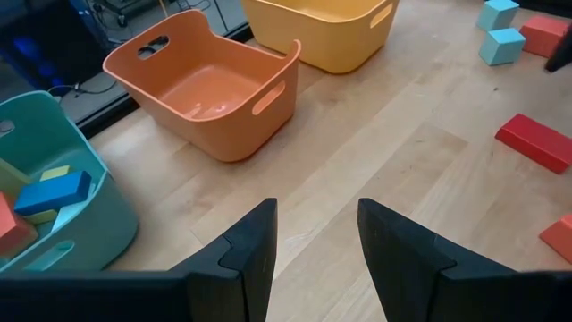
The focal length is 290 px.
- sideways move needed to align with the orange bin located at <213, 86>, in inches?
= left 4.5
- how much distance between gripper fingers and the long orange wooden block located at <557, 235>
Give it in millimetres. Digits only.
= 215
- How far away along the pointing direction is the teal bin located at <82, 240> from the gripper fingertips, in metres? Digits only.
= 0.084
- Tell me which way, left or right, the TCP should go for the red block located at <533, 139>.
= right
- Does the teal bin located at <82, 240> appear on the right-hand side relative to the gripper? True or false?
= false
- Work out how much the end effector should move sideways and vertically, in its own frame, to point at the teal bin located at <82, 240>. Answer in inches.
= left 6.4 / down 2.8
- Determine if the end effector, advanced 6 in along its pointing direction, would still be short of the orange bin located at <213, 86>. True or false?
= true
